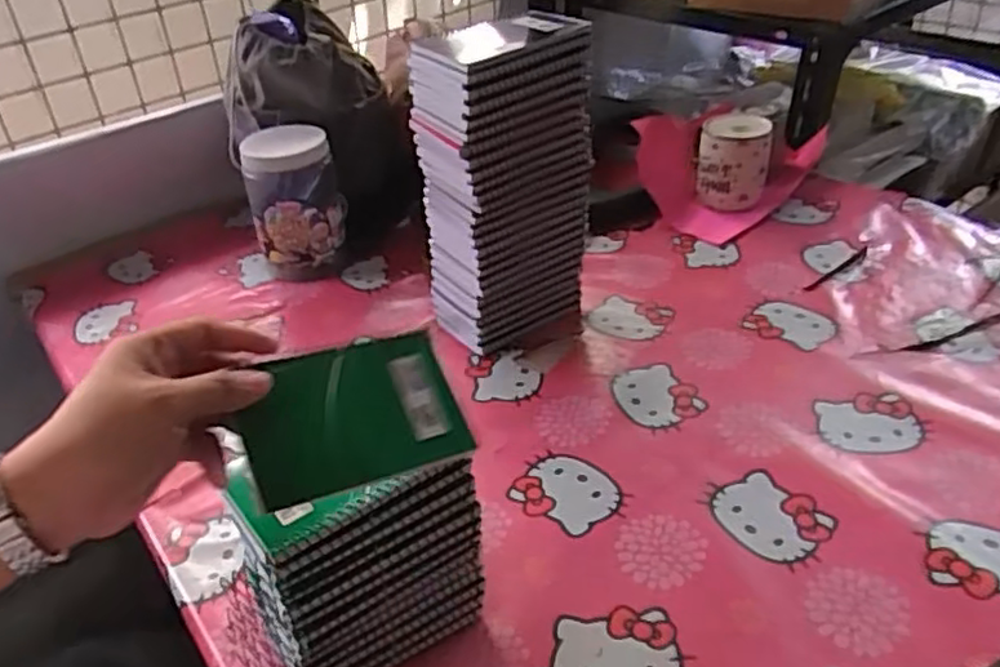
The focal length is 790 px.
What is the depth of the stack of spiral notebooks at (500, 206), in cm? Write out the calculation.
Edges: (500, 19), (500, 352)
Actual size ≈ 31.5 cm
Size in the image = 352 − 19 = 333 px
Depth = focal length × actual size ÷ size in the image = 790 × 31.5 ÷ 333 = 74.7 cm
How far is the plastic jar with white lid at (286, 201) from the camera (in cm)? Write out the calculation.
Edges: (277, 126), (314, 274)
Actual size ≈ 17.8 cm
Size in the image = √((314 − 277)² + (274 − 126)²) = 153 px
Depth = focal length × actual size ÷ size in the image = 790 × 17.8 ÷ 153 = 91.9 cm
